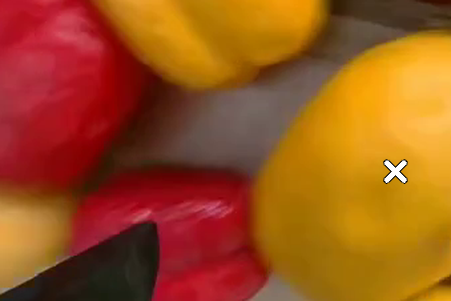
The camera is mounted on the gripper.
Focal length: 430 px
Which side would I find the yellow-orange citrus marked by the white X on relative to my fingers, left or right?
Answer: right
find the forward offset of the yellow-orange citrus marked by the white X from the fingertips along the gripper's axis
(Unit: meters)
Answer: 0.008
